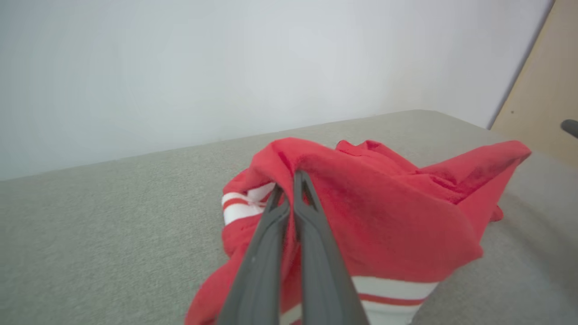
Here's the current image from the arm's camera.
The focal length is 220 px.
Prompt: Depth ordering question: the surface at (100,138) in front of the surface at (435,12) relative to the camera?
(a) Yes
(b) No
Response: (a)

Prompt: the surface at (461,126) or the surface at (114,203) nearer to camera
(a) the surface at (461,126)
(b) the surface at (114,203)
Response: (b)

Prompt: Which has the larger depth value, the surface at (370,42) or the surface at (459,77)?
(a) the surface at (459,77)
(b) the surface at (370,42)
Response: (a)

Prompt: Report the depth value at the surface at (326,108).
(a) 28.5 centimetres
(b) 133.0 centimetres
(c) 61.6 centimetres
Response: (c)

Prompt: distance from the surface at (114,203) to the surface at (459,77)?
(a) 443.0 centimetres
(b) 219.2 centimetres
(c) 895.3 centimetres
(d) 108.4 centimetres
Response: (d)

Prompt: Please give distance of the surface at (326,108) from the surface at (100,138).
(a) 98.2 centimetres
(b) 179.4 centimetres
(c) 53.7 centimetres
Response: (c)

